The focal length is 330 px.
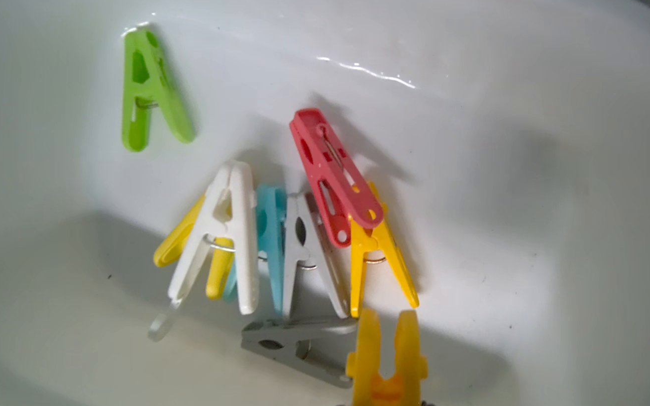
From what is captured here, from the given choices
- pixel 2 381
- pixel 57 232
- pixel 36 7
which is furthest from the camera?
pixel 57 232

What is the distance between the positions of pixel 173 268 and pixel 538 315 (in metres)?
0.173

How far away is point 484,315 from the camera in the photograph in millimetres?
142

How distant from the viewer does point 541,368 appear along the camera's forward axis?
5.40 inches

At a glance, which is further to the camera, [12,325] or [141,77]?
[141,77]

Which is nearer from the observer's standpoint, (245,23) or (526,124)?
(526,124)

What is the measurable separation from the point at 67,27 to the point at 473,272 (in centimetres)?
19.7

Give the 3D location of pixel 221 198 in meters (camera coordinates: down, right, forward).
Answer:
(-0.001, -0.042, 0.151)

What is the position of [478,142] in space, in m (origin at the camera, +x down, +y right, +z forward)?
(-0.024, 0.066, 0.138)

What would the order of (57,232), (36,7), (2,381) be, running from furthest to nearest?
(57,232)
(36,7)
(2,381)

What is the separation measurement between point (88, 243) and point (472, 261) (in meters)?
0.189

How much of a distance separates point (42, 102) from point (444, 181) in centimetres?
17.5

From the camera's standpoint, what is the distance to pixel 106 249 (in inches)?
7.32

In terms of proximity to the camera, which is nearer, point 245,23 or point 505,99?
point 505,99

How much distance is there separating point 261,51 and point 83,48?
0.078 meters

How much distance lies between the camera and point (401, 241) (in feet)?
0.492

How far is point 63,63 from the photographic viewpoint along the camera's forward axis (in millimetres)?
169

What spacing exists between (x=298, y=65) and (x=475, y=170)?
0.289 ft

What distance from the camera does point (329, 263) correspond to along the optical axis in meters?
0.155

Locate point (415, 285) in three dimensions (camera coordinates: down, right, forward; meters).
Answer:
(0.036, 0.043, 0.149)

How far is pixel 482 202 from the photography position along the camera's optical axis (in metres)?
0.140

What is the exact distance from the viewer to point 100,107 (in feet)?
0.589

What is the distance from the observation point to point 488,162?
0.138 metres
